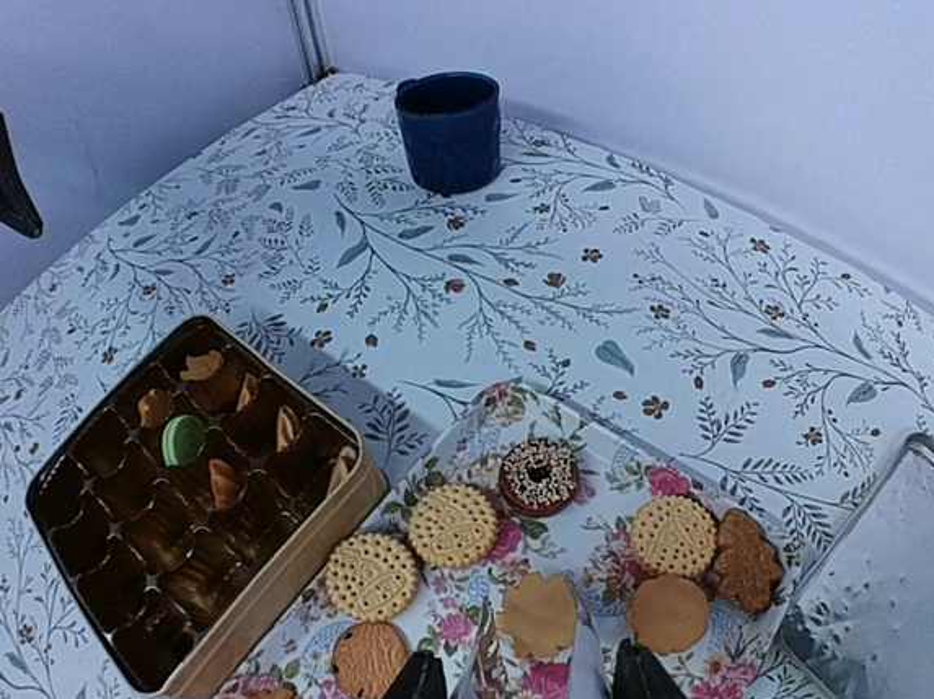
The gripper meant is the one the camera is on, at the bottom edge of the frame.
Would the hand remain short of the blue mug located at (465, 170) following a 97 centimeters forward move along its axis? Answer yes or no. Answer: No.
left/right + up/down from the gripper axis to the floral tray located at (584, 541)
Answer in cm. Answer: 3.2 centimeters right, 11.1 centimeters down.
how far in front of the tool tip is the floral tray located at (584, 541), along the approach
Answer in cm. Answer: About 16.5 centimeters.
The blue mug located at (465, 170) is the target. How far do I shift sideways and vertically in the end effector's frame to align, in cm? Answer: 4.9 centimeters left, 6.4 centimeters up.
